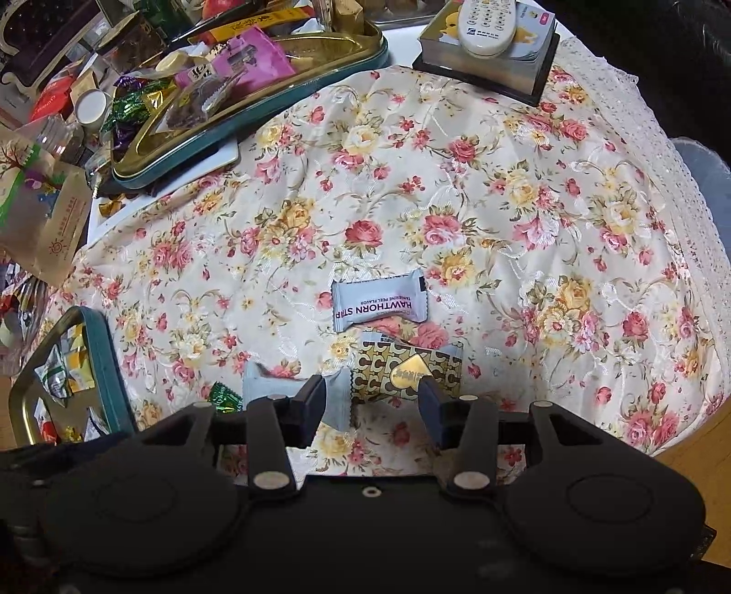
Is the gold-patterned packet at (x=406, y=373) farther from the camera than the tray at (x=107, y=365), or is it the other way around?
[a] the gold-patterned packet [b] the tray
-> b
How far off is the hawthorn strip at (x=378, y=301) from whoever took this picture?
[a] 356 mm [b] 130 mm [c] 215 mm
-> c
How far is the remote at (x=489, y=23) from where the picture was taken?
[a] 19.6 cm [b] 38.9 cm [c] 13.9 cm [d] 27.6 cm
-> a
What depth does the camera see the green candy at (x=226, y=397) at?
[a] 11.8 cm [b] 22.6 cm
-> b
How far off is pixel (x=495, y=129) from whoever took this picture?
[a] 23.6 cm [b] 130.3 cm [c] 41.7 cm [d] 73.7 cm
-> a
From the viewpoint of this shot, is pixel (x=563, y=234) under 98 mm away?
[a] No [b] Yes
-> a
